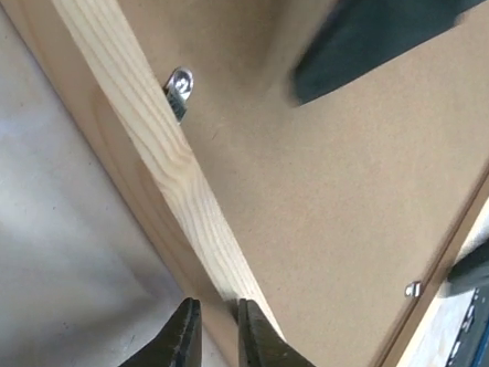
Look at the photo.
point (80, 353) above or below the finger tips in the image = below
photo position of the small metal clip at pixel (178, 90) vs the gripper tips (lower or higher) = higher
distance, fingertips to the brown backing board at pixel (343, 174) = 98 millimeters
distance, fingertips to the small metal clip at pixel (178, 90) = 68 millimeters
